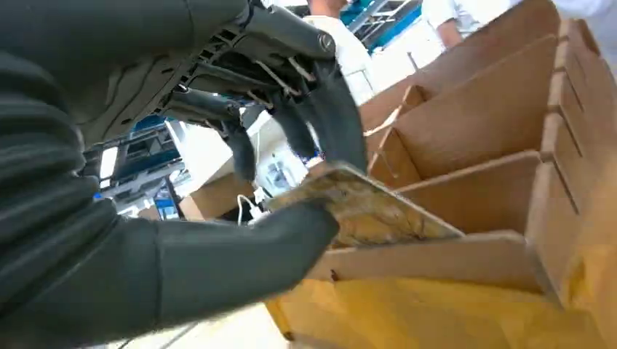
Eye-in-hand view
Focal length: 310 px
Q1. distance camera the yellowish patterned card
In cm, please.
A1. 10.6

